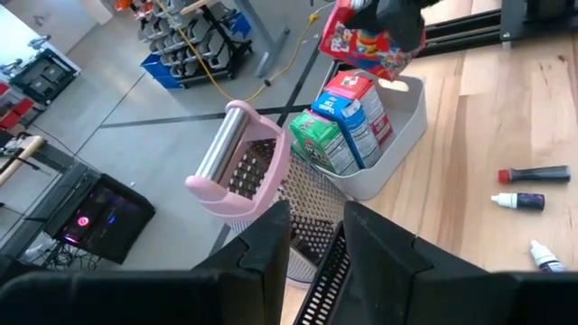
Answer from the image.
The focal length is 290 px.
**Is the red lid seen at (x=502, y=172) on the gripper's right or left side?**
Right

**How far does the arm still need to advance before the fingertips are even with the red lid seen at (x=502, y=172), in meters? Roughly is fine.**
About 0.24 meters

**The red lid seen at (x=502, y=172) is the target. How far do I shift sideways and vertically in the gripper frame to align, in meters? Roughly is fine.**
Right 0.25 meters / down 0.08 meters

